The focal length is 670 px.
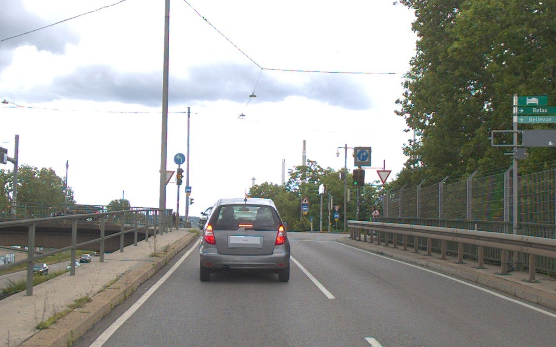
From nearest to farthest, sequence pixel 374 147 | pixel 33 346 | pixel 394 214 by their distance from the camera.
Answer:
pixel 33 346
pixel 394 214
pixel 374 147

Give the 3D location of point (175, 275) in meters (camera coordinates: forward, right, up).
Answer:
(13.63, -2.10, -1.99)

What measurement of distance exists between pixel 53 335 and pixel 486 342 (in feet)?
15.2

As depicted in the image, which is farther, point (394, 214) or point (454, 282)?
point (394, 214)

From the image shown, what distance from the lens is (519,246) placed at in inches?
508

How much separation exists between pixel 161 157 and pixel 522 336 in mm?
25206

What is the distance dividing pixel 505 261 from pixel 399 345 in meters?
7.34

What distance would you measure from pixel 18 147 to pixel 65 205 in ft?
88.4

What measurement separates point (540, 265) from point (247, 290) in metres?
6.26

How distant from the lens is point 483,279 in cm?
1330

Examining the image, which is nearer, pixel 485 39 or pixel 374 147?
pixel 485 39

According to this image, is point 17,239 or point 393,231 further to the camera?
point 17,239

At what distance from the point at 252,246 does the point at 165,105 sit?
67.4ft

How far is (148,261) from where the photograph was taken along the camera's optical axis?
14.4 m

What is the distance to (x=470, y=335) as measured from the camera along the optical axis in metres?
7.88

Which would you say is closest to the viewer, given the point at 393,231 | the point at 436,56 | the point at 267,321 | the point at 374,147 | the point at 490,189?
the point at 267,321

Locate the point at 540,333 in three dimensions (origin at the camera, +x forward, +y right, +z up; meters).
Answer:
(8.09, 3.17, -1.84)

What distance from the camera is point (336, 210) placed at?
72.1 metres

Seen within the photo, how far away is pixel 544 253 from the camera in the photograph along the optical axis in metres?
11.8

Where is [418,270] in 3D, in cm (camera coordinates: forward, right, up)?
(1563, 328, -216)

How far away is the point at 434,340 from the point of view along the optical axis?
7492 mm

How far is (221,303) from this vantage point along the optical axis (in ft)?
32.8

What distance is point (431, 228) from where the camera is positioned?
18575 mm
